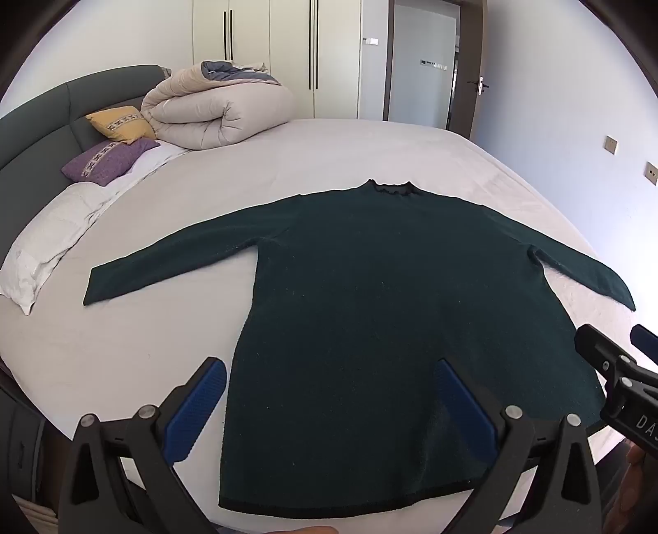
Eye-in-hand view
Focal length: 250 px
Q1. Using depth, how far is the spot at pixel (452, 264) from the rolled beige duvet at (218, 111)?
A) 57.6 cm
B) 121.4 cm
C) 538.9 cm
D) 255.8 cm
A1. B

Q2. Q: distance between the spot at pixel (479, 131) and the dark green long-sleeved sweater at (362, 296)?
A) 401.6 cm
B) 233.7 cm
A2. B

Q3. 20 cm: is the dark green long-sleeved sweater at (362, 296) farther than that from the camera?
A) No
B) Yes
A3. B

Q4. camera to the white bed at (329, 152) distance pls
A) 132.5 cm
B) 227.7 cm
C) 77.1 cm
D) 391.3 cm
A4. C

